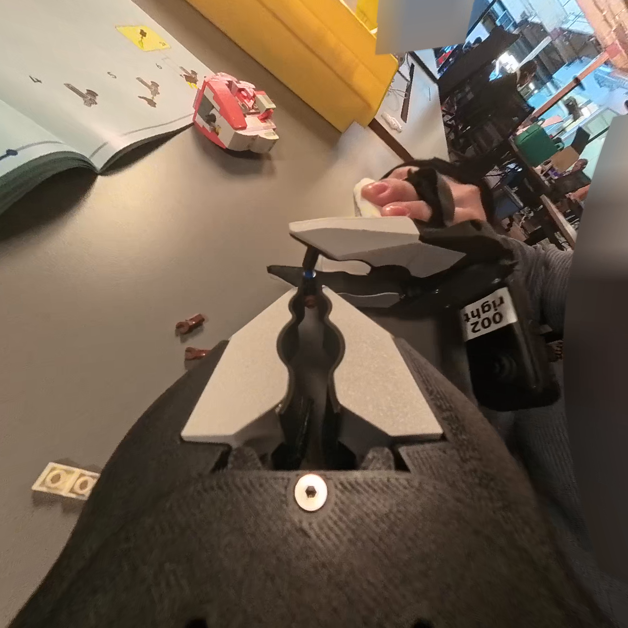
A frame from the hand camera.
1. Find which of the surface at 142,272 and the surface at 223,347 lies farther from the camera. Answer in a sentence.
I'd go with the surface at 142,272.
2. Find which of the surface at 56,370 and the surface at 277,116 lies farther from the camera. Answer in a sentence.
I'd go with the surface at 277,116.
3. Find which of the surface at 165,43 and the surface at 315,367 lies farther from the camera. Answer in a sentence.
I'd go with the surface at 165,43.
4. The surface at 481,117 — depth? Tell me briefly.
366.0 centimetres or so.
